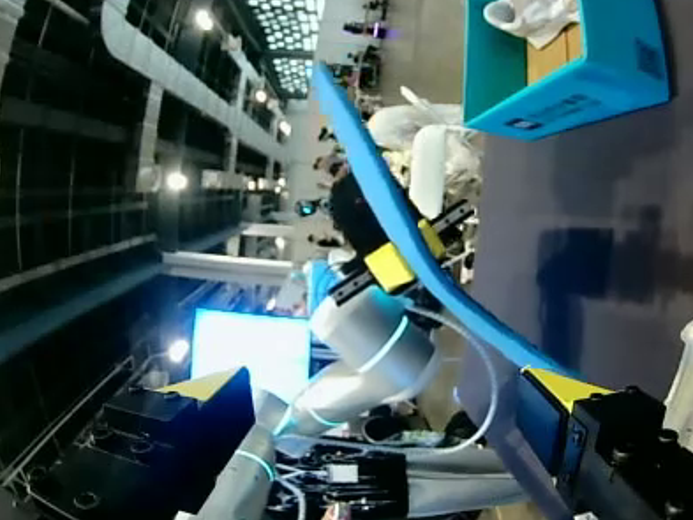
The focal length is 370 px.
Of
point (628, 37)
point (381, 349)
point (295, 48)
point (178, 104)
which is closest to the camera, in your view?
point (628, 37)

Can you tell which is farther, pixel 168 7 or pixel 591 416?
pixel 168 7

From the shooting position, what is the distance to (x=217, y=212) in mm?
7481

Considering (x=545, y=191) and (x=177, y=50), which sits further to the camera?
(x=177, y=50)

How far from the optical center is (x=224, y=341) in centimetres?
187.6

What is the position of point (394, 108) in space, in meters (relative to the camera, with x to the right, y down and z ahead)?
(0.270, -0.895, 2.051)

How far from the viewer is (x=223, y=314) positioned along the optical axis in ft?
6.274

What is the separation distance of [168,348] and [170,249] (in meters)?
1.891

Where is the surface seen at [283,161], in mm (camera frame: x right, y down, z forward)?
(-1337, -2018, 7419)

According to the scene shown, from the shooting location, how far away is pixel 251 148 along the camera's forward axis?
7450 millimetres

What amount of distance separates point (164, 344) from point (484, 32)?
7.312 metres

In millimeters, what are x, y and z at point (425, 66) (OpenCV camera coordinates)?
(952, -2426, 4118)

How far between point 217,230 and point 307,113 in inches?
119.22

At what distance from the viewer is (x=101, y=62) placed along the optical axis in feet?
13.373

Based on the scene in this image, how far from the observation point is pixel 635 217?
353 millimetres

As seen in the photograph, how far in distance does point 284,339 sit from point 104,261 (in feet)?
16.019

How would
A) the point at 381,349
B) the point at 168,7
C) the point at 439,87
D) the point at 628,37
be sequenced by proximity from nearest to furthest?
the point at 628,37
the point at 381,349
the point at 439,87
the point at 168,7

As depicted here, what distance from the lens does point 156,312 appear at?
20.968 feet

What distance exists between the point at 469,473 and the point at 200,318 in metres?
1.558

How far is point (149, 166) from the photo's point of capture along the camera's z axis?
5760 millimetres

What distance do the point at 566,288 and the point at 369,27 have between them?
7.501m

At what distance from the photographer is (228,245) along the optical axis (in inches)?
291.08

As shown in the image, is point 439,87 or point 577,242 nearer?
point 577,242
